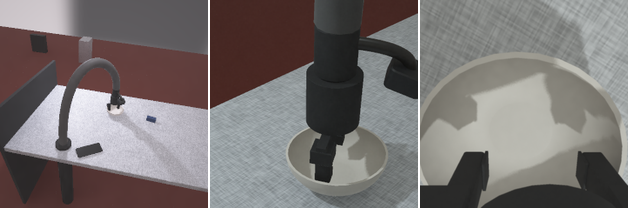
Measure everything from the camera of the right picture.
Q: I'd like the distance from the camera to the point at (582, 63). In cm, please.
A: 14.5 centimetres
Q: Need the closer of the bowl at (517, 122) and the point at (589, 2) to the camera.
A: the point at (589, 2)
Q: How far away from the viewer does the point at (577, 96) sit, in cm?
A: 13.4 centimetres
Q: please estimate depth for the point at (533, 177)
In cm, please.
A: 16.6 centimetres
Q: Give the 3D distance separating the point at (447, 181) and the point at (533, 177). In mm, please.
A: 67 millimetres
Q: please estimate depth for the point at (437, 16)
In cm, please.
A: 13.6 centimetres
